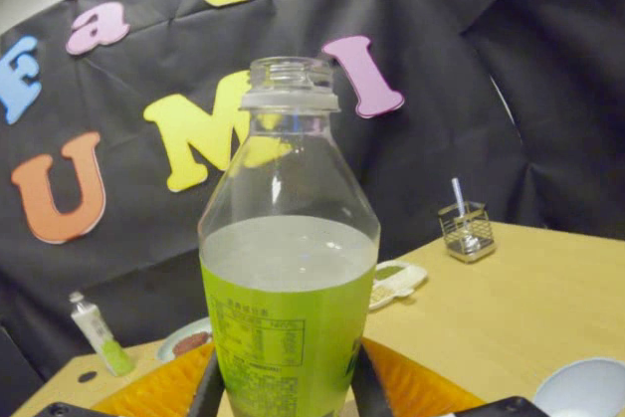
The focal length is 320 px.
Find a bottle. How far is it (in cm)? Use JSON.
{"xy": [288, 227], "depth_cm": 9.1}
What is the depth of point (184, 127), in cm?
73.9
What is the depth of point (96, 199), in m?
0.701
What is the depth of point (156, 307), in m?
0.713
